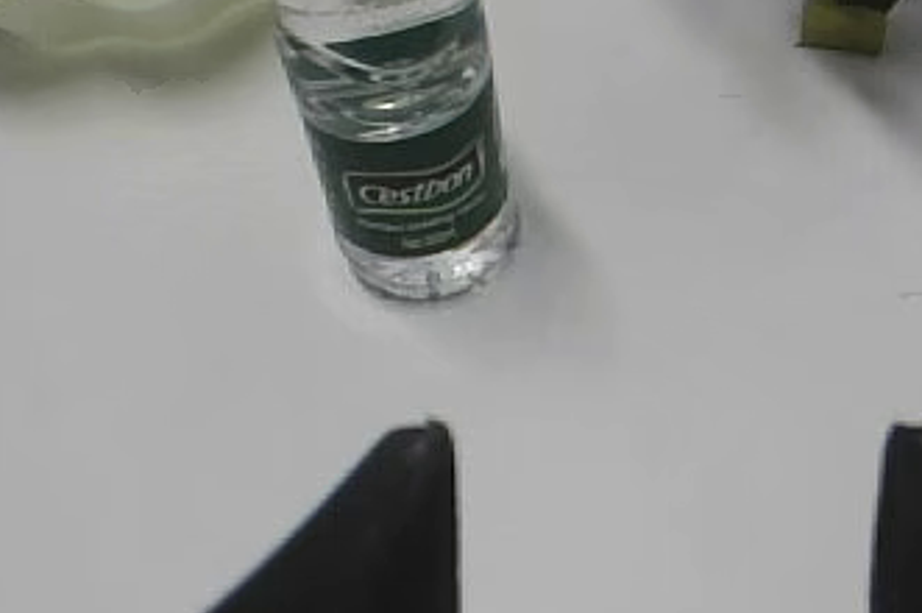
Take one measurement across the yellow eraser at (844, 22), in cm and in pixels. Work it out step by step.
True size ~ 3.1 cm
Edges: (802, 16), (885, 28)
Size in pixels = sqrt((885 - 802)**2 + (28 - 16)**2) = 84 px
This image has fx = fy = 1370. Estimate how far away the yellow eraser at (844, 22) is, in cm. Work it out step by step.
Depth = focal length * true size / size in pixels = 1370 * 3.1 / 84 = 50.6 cm
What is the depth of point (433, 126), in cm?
38.7
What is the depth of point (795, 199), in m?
0.463
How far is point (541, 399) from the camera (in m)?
0.414
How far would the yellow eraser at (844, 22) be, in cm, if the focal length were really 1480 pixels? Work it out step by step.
Depth = focal length * true size / size in pixels = 1480 * 3.1 / 84 = 54.6 cm
